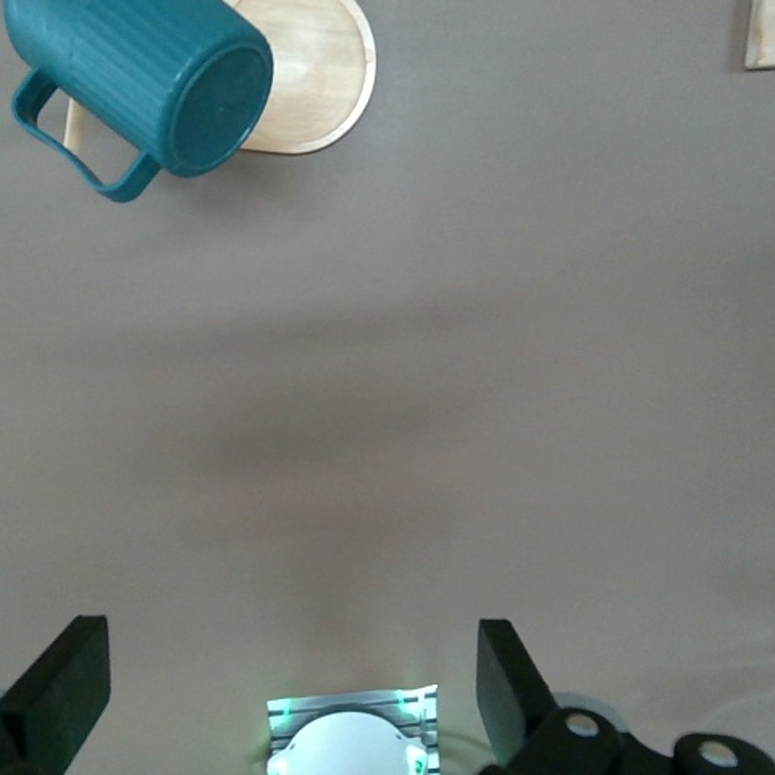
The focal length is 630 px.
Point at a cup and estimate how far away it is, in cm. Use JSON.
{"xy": [175, 73], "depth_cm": 25.3}
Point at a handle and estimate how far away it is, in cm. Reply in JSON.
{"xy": [37, 87], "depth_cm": 29.3}
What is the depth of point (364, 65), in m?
0.502
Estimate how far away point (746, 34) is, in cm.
51.4
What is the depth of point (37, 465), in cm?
61.1
